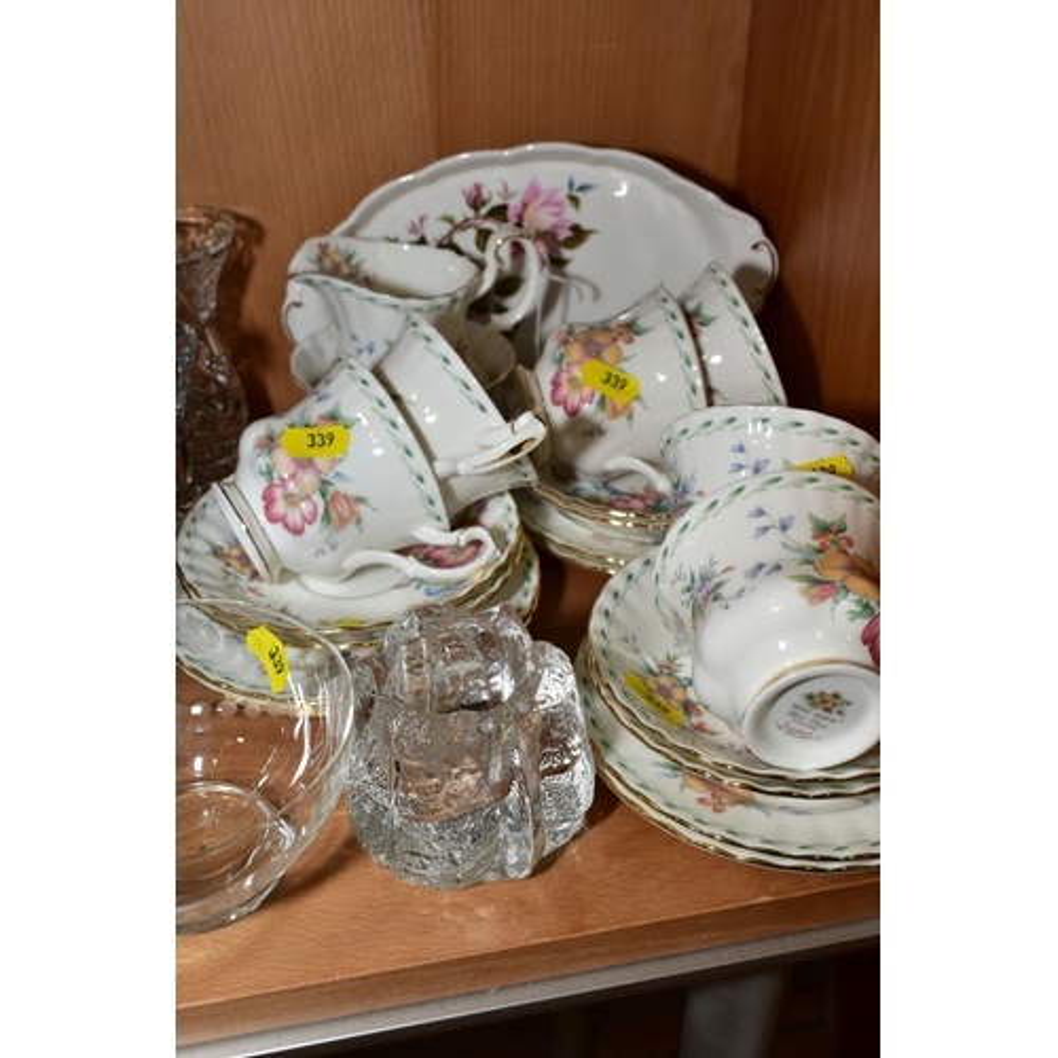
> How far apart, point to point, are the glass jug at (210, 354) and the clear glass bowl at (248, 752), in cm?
approximately 23.1 cm
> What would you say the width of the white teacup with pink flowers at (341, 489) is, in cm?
approximately 8.6 cm
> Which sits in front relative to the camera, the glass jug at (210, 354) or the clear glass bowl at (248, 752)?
the clear glass bowl
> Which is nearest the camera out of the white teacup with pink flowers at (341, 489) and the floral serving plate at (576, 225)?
the white teacup with pink flowers
